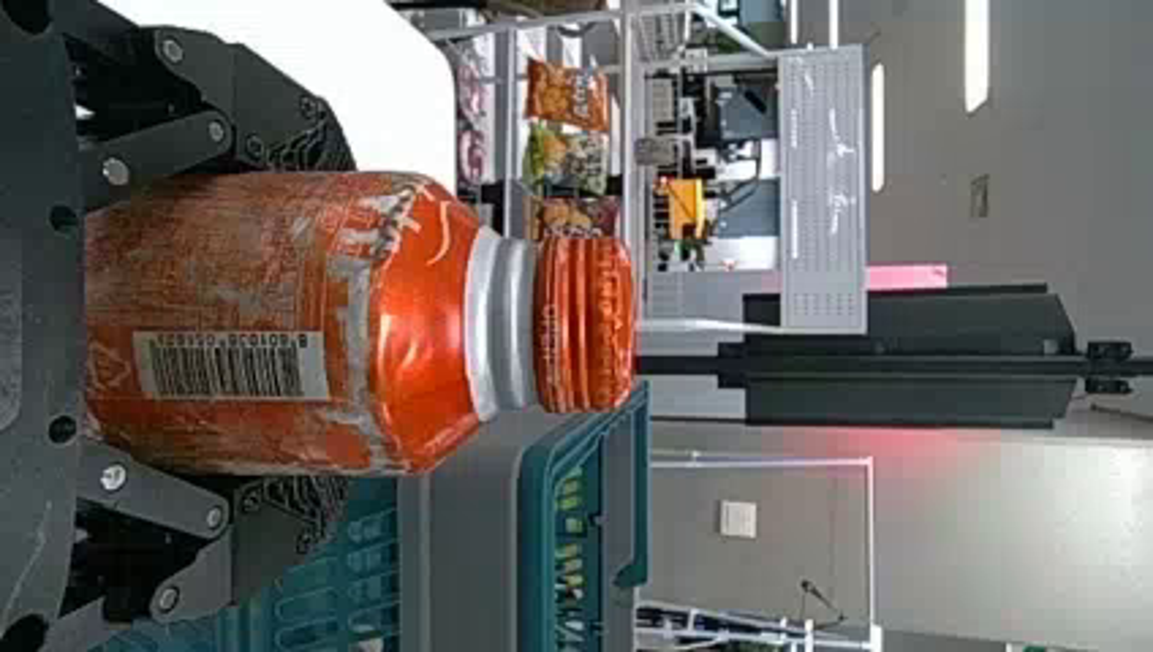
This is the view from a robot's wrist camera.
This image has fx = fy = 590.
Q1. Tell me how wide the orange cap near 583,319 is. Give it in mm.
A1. about 22 millimetres

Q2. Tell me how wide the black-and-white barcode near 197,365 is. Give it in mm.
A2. about 13 millimetres

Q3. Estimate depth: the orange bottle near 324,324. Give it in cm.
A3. about 11.1 centimetres

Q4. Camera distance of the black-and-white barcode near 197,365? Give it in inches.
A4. about 4.5 inches

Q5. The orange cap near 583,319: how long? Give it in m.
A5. about 0.038 metres

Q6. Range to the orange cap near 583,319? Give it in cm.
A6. about 12.6 centimetres

